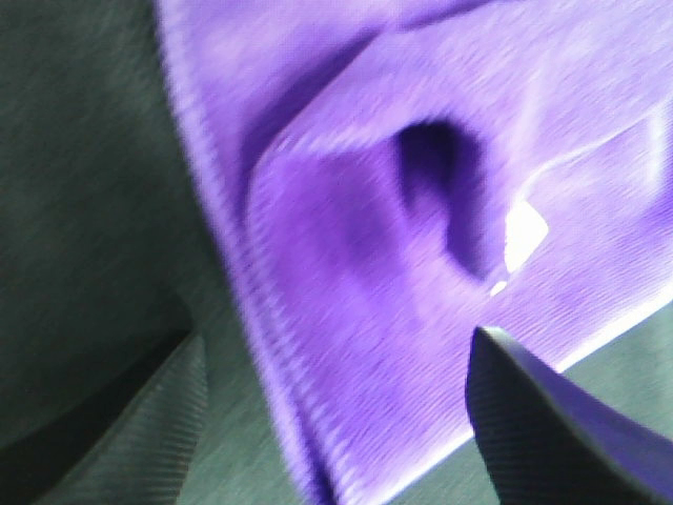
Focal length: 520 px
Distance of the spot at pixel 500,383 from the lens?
10.1 cm
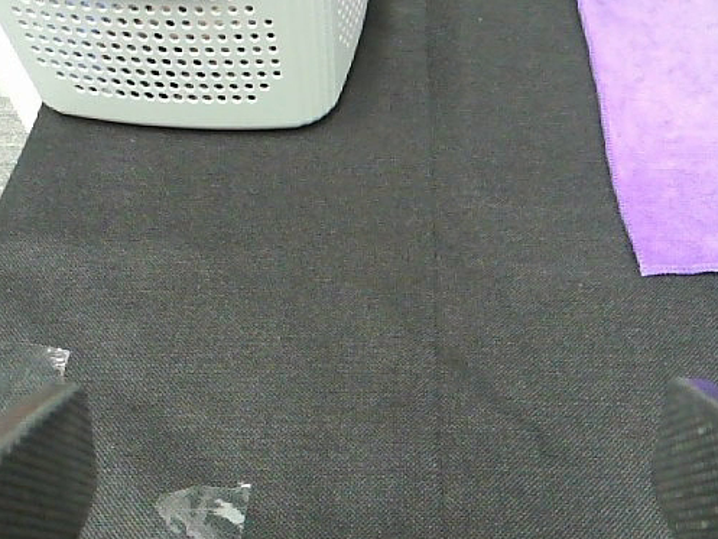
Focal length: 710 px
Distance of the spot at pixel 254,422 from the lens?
34.0 cm
